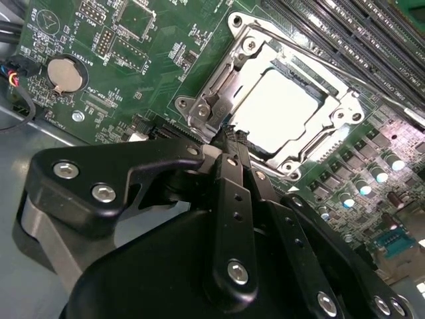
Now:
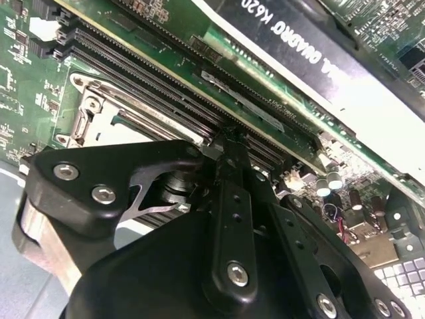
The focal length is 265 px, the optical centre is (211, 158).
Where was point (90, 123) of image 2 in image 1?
[236, 73]
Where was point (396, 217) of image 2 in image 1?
out of view
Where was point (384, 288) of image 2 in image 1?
on the gripper
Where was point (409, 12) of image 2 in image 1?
out of view
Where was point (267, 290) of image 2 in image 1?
on the gripper
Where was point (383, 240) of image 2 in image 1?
out of view
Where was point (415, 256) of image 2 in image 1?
out of view
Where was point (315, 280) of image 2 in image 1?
on the gripper
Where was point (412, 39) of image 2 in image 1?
out of view
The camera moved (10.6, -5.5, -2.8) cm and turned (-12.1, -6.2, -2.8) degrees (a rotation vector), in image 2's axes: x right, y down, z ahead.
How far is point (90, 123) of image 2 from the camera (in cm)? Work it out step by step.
In image 1: (236, 73)
Lens distortion: small
Without the rotation = (236, 73) rotated by (12.1, 6.2, 2.8) degrees = (276, 6)
Shift in x = 276 - 90 = 186 px
Pixels from centre = 276 - 211 = 65 px
Depth = (focal length * move right - pixels from centre * move ahead) / shift = (265 * 10.6 - 65 * (-2.8)) / 186 = (2809 - (-182)) / 186 = 2991 / 186 = 16.1 cm
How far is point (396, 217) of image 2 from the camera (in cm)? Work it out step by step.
In image 1: out of view, so can't triangulate
Estimated depth ≈ 16.6 cm
